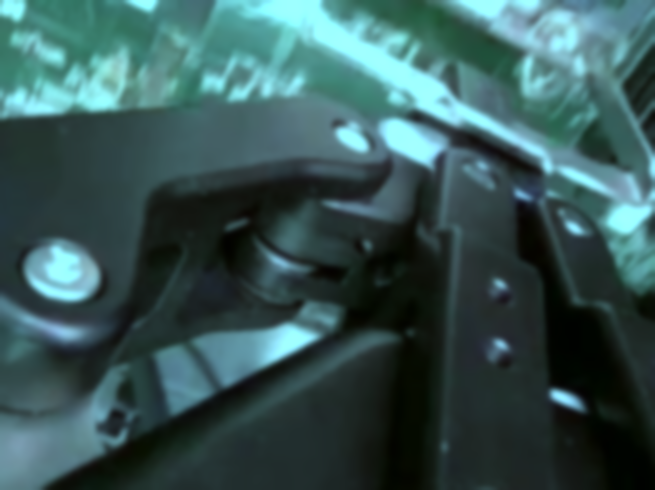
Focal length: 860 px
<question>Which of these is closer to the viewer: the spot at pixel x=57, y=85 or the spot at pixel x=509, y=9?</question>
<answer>spot at pixel x=509, y=9</answer>
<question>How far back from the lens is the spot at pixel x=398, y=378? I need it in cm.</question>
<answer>8.7</answer>
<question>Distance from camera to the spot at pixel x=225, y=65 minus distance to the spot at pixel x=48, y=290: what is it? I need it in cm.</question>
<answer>12.3</answer>
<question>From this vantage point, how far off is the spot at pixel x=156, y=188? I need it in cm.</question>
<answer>9.1</answer>
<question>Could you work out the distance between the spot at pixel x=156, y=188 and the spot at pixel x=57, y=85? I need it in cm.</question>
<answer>12.6</answer>
